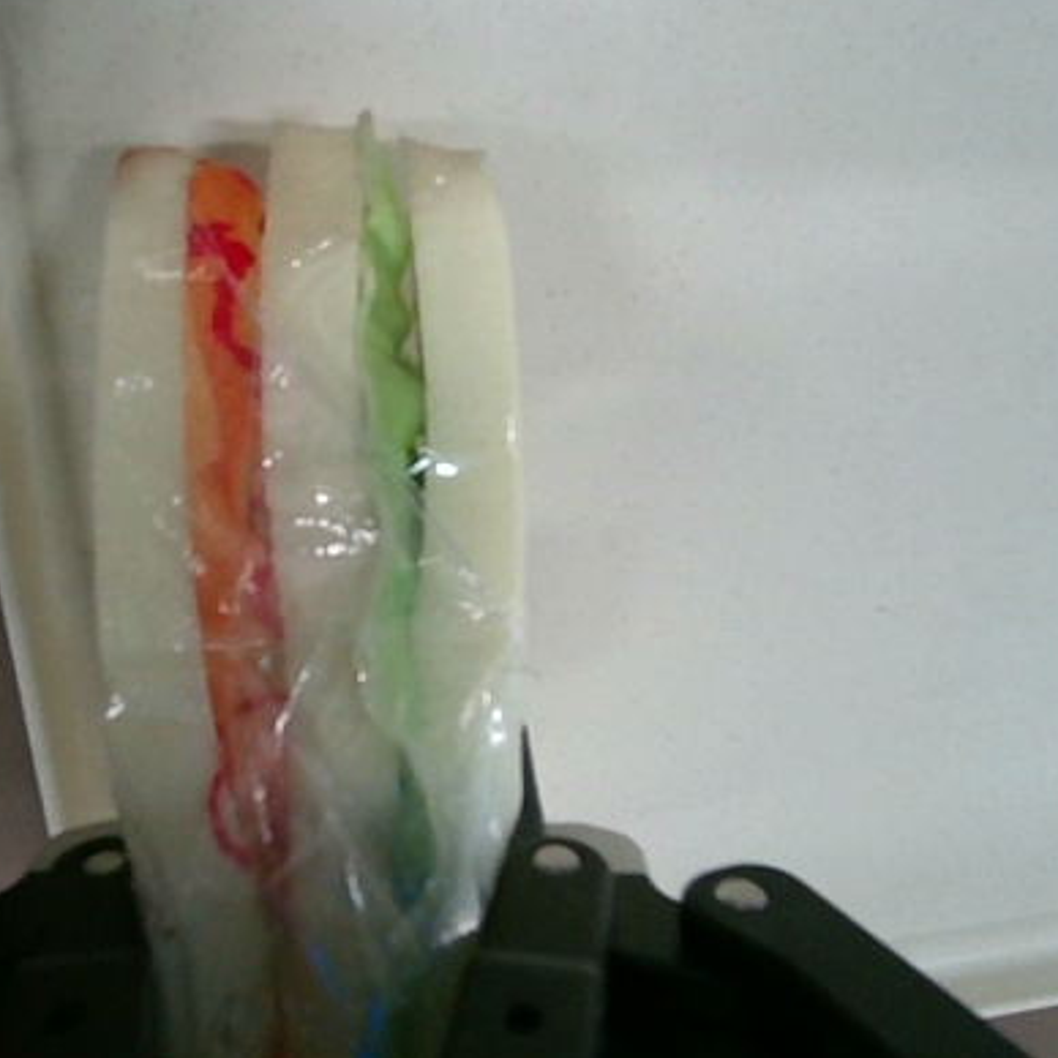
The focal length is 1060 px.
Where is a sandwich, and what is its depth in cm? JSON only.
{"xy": [306, 557], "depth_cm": 11.2}
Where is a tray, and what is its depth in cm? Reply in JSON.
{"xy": [873, 312], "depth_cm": 18.4}
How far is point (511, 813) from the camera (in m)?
0.109
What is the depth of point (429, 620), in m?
0.112
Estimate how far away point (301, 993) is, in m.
0.102
